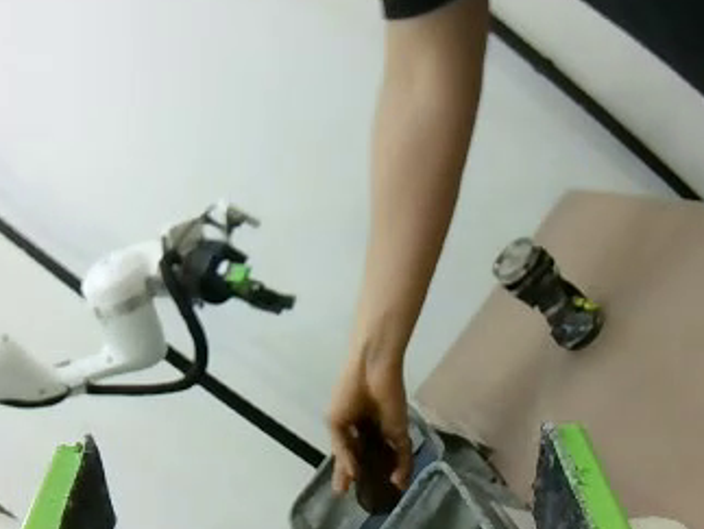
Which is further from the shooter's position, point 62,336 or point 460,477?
point 62,336

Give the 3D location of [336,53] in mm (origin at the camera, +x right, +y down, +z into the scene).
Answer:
(-27, -406, 1484)

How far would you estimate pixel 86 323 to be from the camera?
57.30 inches

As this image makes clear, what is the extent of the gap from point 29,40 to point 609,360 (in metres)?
1.198

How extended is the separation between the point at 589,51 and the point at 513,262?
35.29 inches

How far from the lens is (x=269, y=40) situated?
4.799 ft

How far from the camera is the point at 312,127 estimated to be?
1.488 meters

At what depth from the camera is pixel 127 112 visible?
1431 mm

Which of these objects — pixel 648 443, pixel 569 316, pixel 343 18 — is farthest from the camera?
pixel 343 18

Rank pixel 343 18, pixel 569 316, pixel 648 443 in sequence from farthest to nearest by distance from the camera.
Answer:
1. pixel 343 18
2. pixel 569 316
3. pixel 648 443

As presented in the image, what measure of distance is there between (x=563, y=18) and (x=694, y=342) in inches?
40.28

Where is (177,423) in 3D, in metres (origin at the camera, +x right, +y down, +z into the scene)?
(-0.344, 0.319, 1.527)

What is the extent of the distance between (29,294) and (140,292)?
457mm

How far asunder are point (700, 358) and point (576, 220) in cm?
43.6

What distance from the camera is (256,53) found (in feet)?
4.792

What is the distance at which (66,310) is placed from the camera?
1.451 meters

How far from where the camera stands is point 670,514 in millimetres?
538

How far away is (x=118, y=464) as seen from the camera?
156.5 cm

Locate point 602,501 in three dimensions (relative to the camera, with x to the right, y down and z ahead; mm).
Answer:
(39, 37, 114)

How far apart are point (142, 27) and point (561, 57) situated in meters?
0.837

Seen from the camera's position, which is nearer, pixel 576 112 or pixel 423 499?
pixel 423 499

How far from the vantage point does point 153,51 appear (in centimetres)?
142.9

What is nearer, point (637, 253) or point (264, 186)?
point (637, 253)
